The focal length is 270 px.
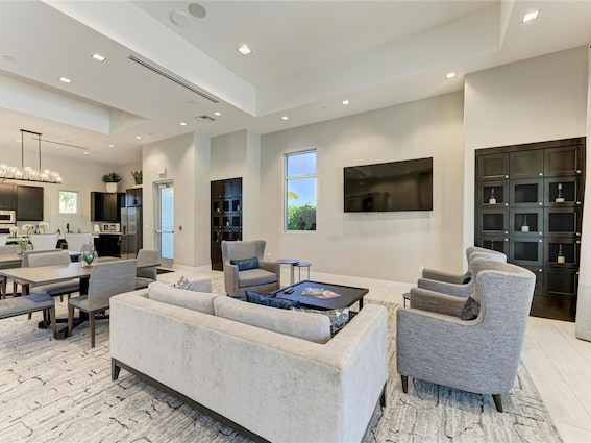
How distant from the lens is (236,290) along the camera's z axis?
4126 mm

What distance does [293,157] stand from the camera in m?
6.48

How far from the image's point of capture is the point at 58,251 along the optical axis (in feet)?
13.7

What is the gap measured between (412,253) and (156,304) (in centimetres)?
426

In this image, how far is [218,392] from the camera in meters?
1.62

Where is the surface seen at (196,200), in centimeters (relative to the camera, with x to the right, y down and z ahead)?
(-248, -52, 687)

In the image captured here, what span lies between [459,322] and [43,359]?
3.69 meters

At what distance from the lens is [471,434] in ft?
5.57

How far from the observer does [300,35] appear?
13.3 feet

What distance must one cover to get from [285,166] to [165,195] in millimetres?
3707

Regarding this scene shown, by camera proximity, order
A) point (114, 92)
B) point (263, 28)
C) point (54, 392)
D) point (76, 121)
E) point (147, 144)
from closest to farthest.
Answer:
point (54, 392)
point (263, 28)
point (114, 92)
point (76, 121)
point (147, 144)

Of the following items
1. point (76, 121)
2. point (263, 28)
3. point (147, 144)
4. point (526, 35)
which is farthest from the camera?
point (147, 144)

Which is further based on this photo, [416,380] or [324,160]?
[324,160]

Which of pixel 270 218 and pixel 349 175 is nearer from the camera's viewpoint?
pixel 349 175

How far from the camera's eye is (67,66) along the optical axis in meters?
3.97

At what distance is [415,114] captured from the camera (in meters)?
4.86

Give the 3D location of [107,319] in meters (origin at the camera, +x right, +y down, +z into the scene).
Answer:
(-2.47, 1.29, 3.64)

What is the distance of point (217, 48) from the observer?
438 centimetres

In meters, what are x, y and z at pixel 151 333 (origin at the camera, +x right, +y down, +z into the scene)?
(-1.01, 0.79, 1.94)

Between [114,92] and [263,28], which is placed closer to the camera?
[263,28]

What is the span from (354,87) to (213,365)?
4.46 metres

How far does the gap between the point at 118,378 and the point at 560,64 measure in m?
6.06

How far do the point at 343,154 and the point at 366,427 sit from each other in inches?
192
